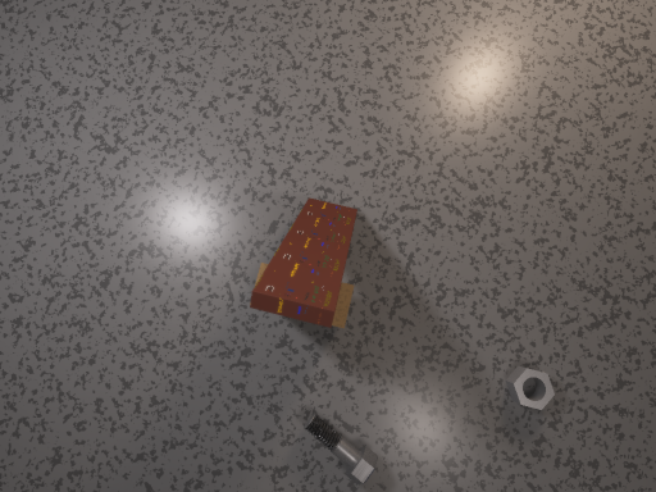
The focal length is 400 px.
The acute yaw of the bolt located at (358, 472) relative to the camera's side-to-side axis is 38°.
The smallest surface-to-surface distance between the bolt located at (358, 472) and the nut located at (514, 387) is 16.1 cm.
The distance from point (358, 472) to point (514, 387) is 18.7 cm.
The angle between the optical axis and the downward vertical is 10°.
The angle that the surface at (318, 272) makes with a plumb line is 35°.
